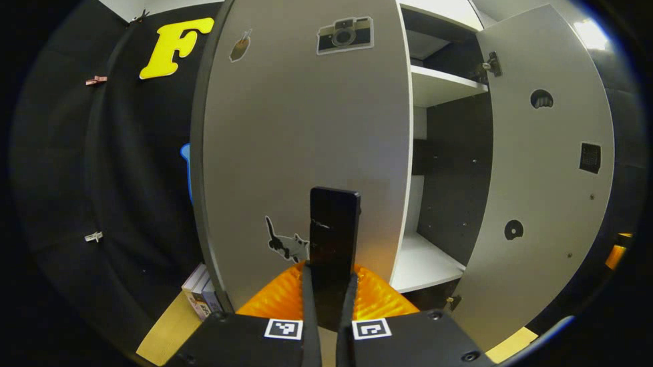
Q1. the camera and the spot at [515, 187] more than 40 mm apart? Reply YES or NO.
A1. YES.

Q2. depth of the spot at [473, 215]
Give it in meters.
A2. Approx. 0.117 m.

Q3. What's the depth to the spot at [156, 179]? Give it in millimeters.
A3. Approx. 154 mm.

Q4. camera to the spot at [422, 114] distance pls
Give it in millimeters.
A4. Approx. 166 mm.

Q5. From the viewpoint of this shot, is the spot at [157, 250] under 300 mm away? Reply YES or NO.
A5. YES.

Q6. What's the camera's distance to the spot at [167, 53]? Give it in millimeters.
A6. Approx. 126 mm.

